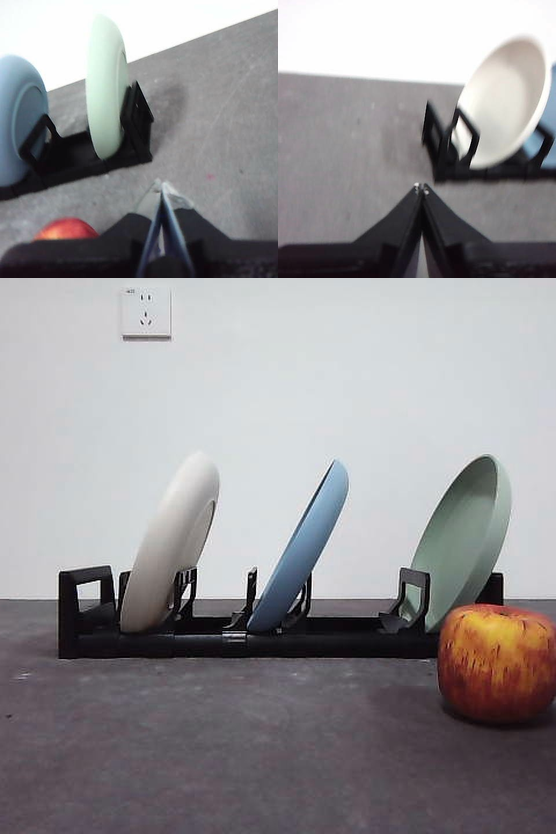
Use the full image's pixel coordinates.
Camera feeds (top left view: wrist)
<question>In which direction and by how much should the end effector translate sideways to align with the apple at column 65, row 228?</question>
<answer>left 0.092 meters</answer>
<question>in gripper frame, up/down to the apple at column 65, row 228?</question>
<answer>down 0.100 meters</answer>
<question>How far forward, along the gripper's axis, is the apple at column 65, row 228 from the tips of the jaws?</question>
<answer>around 0.088 meters</answer>
